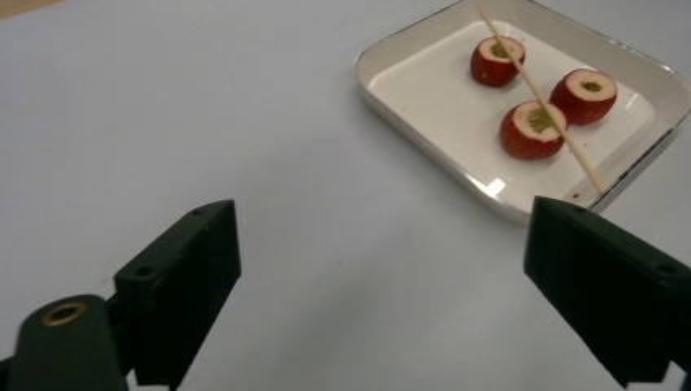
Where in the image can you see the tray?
(424, 129)

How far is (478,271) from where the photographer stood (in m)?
0.158

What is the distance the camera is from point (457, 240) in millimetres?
166

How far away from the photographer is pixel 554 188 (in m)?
0.179

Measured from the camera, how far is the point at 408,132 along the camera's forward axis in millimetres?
187

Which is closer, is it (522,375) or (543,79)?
(522,375)

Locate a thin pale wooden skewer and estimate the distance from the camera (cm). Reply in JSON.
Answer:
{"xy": [563, 129], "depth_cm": 17.4}

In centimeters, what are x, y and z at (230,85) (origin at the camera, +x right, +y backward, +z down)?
(-7.5, -22.9, -7.2)

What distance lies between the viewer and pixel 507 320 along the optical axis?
146 mm

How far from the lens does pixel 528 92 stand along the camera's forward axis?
21.8cm

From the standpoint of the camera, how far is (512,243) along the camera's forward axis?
0.541ft

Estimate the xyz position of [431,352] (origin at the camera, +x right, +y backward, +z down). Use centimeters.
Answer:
(3.4, -14.0, 6.2)

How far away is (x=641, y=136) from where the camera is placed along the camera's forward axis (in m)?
0.196

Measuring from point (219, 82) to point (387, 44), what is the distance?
0.365 ft

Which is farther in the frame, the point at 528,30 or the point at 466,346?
the point at 528,30

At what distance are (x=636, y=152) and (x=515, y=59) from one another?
0.081 metres

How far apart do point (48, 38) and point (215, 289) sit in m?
0.298

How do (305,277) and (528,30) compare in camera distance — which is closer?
(305,277)

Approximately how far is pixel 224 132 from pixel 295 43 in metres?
0.093
